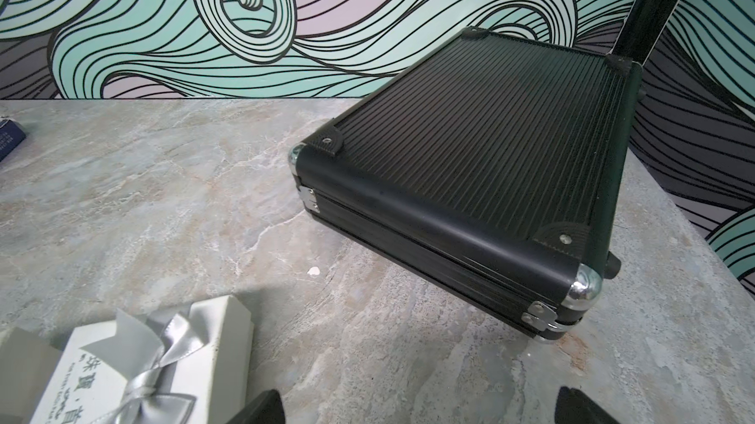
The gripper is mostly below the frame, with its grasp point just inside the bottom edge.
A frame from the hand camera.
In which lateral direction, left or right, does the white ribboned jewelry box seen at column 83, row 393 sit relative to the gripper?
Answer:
left
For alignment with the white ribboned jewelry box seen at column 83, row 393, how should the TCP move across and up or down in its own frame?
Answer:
14.3 centimetres left / 2.0 centimetres down
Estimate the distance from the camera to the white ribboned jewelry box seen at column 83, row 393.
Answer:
roughly 12.2 centimetres
